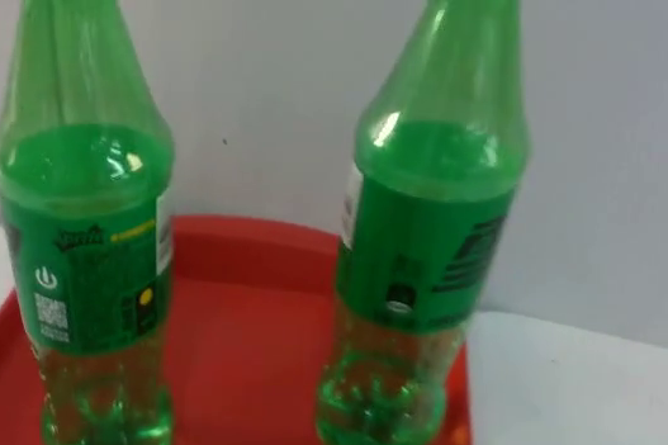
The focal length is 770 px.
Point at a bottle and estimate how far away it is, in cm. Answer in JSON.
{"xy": [80, 155], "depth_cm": 24.1}
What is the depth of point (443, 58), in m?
0.256
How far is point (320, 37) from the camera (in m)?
0.401
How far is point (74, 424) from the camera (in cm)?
32.6
